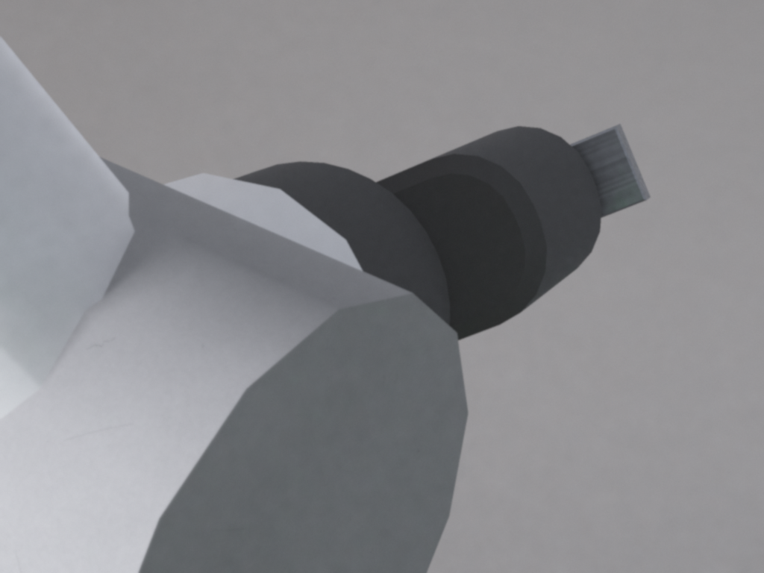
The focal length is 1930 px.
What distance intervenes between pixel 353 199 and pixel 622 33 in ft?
8.983

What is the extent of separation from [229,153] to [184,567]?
2.549 meters

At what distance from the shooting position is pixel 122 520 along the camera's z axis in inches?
10.30

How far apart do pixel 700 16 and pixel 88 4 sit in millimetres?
996

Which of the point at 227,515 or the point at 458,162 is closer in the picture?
the point at 227,515

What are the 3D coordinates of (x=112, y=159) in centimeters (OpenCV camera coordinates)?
(-38.9, -18.3, 278.4)

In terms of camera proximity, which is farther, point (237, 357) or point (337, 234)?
point (337, 234)

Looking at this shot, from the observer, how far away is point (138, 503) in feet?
0.856

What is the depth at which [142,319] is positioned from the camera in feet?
0.911

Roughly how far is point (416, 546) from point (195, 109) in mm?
2593

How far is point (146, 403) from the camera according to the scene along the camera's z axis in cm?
26.9

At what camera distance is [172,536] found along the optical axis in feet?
0.866

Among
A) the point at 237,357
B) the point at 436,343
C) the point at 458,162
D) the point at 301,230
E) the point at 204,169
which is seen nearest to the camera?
the point at 237,357

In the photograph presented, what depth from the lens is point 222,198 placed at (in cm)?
36.3

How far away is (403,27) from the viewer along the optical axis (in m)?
3.097

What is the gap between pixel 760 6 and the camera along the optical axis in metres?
3.170

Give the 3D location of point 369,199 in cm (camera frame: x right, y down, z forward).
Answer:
(-0.3, -1.9, 41.5)

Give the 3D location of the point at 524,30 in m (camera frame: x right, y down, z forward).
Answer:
(0.229, -0.411, 3.097)

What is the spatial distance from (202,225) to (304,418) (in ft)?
0.127

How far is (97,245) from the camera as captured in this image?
0.284 metres

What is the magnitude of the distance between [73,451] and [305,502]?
0.137 ft

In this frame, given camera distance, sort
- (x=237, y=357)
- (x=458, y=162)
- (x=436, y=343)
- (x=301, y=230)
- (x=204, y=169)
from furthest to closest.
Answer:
(x=204, y=169) > (x=458, y=162) > (x=301, y=230) > (x=436, y=343) > (x=237, y=357)
